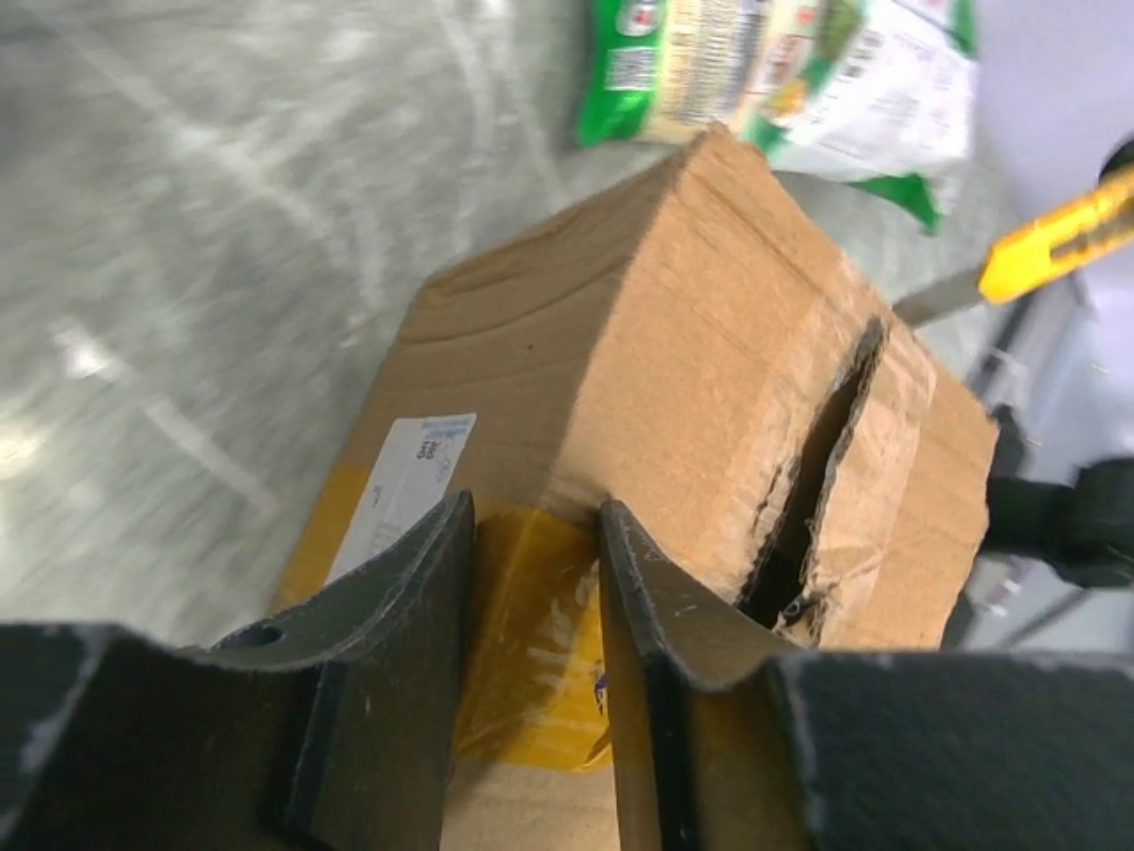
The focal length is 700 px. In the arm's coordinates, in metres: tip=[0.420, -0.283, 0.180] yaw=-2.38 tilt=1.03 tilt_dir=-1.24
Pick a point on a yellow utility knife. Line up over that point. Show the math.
Yellow utility knife: pixel (1081, 231)
Spot straight below the gripper: (537, 512)
Gap right in the image ~ 0.137 m
Gap up in the image ~ 0.073 m
Image right, in the arm's axes = (cos(yaw), sin(yaw)) = (cos(-2.38), sin(-2.38)) = (-0.724, -0.690)
Image up, in the arm's axes = (-sin(yaw), cos(yaw)) = (0.690, -0.724)
Move = gap right * image right + gap up * image up = 0.137 * (-0.724, -0.690) + 0.073 * (0.690, -0.724) = (-0.049, -0.147) m
Target = tip + move = (0.420, -0.283) + (-0.049, -0.147) = (0.371, -0.430) m
Length of the move = sqrt((-0.049)**2 + (-0.147)**2) = 0.155 m
Lined up before the move (within 0.02 m)? 0.155 >= 0.02, so no
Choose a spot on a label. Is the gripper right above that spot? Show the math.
Label: pixel (419, 456)
Spot straight below the gripper: (537, 512)
Gap right in the image ~ -0.002 m
Gap up in the image ~ 0.011 m
Image right, in the arm's axes = (cos(yaw), sin(yaw)) = (cos(-2.38), sin(-2.38)) = (-0.724, -0.690)
Image up, in the arm's axes = (-sin(yaw), cos(yaw)) = (0.690, -0.724)
Move = gap right * image right + gap up * image up = -0.002 * (-0.724, -0.690) + 0.011 * (0.690, -0.724) = (0.009, -0.007) m
Target = tip + move = (0.420, -0.283) + (0.009, -0.007) = (0.429, -0.290) m
Length of the move = sqrt(0.009**2 + (-0.007)**2) = 0.011 m
Lined up (within 0.02 m)? 0.011 < 0.02, so yes
